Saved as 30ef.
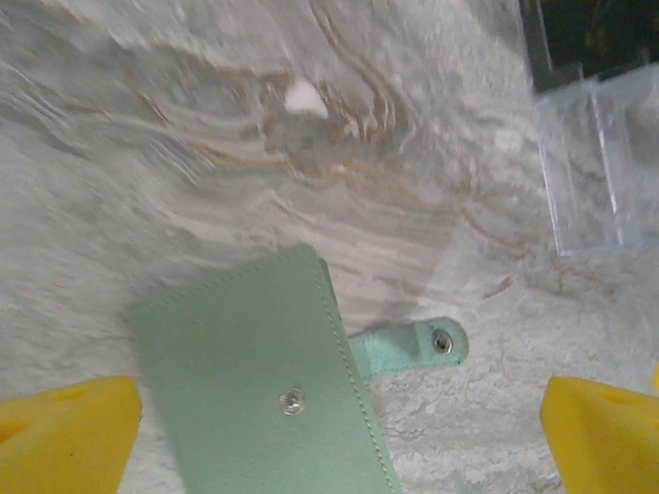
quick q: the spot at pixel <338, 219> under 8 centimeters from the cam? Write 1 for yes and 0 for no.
0
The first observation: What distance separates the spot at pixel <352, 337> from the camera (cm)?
19
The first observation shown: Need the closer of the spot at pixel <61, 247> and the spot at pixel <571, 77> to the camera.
spot at pixel <61, 247>
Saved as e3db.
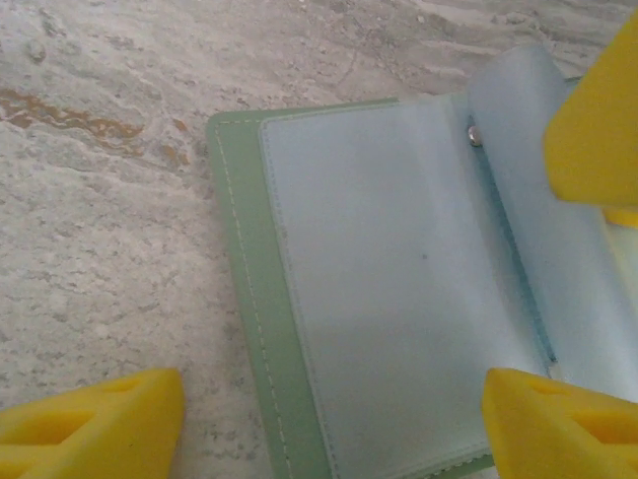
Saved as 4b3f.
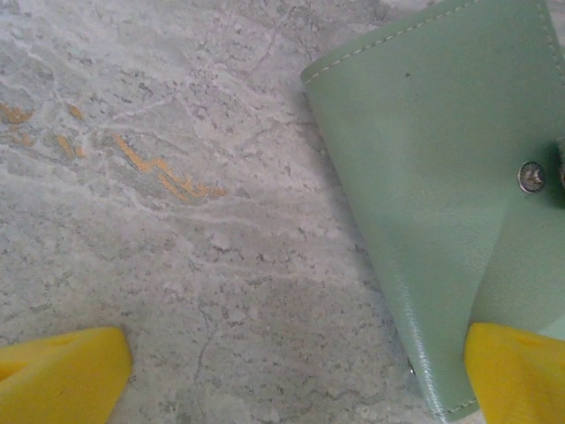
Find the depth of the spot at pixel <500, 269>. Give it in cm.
9
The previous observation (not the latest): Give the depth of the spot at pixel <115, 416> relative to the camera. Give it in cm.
7
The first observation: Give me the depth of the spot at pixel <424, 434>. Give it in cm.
20
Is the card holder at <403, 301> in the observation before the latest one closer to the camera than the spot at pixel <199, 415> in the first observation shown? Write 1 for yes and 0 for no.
1
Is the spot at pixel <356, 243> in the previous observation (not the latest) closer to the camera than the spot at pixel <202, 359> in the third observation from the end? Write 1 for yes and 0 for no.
1
